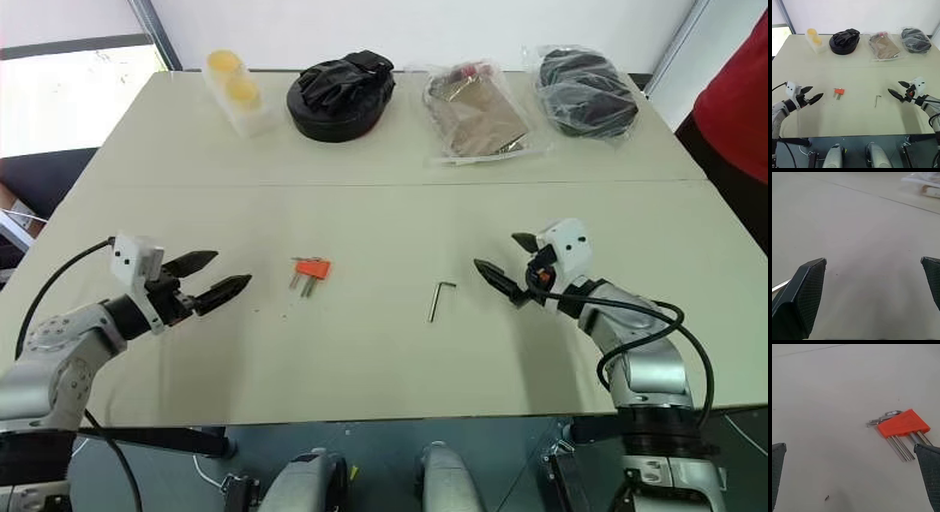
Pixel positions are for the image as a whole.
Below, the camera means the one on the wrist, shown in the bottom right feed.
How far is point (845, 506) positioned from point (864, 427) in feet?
0.28

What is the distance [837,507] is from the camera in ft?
0.41

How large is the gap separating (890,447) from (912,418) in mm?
46

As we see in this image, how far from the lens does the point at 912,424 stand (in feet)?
0.66

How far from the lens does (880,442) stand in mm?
183

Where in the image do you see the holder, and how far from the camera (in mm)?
(903, 424), 199 mm

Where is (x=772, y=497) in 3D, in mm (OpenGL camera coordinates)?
(-35, -29, -75)

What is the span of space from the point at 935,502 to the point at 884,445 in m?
0.10

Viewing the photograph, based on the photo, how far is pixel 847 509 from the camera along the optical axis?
0.416 feet

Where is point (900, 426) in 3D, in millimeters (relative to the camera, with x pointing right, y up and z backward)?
(44, 2, -196)

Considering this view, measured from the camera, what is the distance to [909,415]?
207mm

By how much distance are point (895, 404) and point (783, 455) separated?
0.537 ft

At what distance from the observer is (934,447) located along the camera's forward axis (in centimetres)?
9.5

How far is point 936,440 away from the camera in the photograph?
20.1cm

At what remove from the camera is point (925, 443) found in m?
0.19
